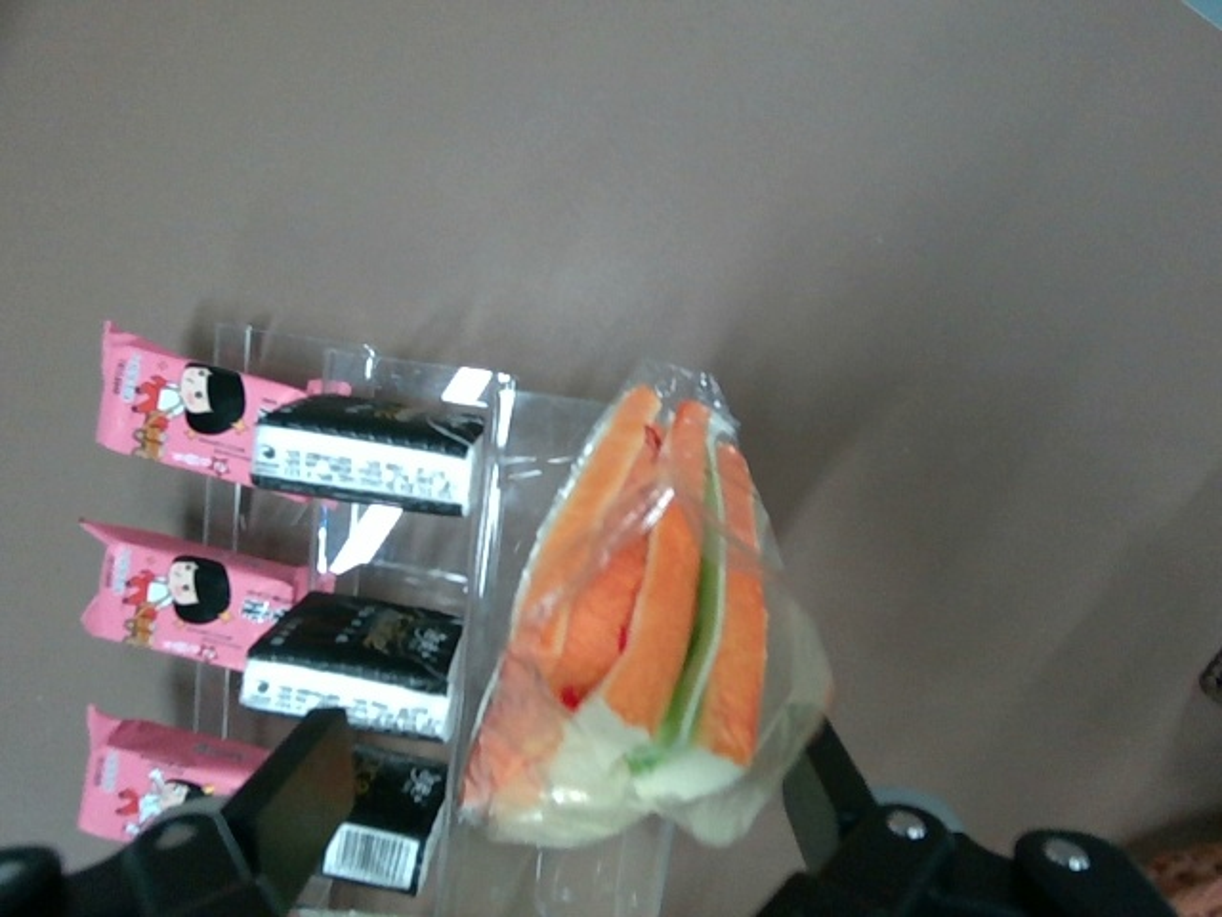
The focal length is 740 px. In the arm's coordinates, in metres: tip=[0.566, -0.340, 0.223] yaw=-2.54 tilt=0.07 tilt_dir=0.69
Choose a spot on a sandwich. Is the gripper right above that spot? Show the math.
Sandwich: pixel (650, 612)
Spot straight below the gripper: (573, 712)
Offset right in the picture ~ 0.017 m
Offset up in the picture ~ 0.023 m
Picture right, in the arm's axes = (cos(yaw), sin(yaw)) = (cos(-2.54), sin(-2.54)) = (-0.824, -0.566)
Picture up, in the arm's axes = (-sin(yaw), cos(yaw)) = (0.566, -0.824)
Move = offset right * picture right + offset up * picture up = 0.017 * (-0.824, -0.566) + 0.023 * (0.566, -0.824) = (-0.001, -0.029) m
Target = tip + move = (0.566, -0.340) + (-0.001, -0.029) = (0.565, -0.369) m
Distance to move = sqrt((-0.001)**2 + (-0.029)**2) = 0.029 m
Lined up (within 0.02 m)? 0.029 >= 0.02, so no
